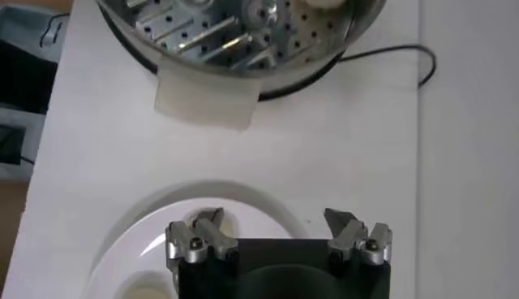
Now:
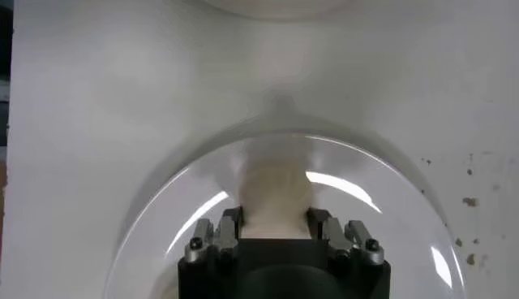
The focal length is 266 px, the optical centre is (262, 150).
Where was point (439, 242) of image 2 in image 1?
hidden
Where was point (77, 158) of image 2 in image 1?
[76, 197]
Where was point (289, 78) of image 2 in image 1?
[226, 158]
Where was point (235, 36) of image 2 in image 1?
[195, 127]
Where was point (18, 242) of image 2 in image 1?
[22, 252]
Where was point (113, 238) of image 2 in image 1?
[92, 254]
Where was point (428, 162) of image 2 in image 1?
[308, 221]
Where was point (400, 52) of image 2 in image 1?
[298, 148]
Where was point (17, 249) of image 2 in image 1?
[21, 257]
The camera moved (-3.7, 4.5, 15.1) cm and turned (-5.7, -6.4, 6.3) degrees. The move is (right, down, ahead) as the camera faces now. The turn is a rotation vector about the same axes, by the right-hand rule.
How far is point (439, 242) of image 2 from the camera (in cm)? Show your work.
Match in image 1: hidden, so can't triangulate
Depth by eye ≈ 24.4 cm
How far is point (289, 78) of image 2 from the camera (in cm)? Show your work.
Match in image 1: (226, 158)
Lens distortion: small
Without the rotation = (226, 158) rotated by (5.7, 6.4, -6.3) degrees = (255, 134)
Disparity in y = 134 - 78 = 56 px
Pixels from centre = 134 - 150 = -16 px
Depth = (focal length × move down - pixels from centre × move ahead) / disparity = (266 × 4.5 - (-16) × 15.1) / 56 = (1197 - (-241.6)) / 56 = 1438.6 / 56 = 25.7 cm
